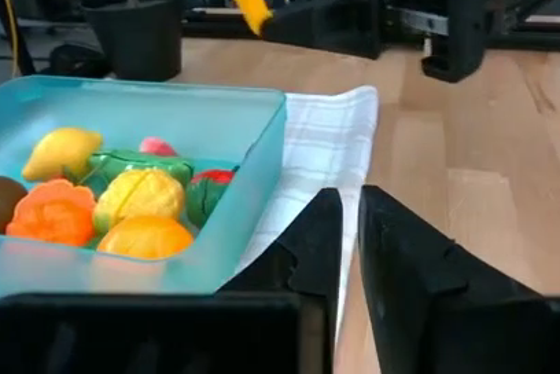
side-to-side offset of the teal tupperware from fingertips
1) left by 3.4 inches 2) right by 3.4 inches
=> 1
Determine the axial distance between the fingertips and the teal tupperware.
1) 16.9 inches 2) 10.0 inches
=> 2
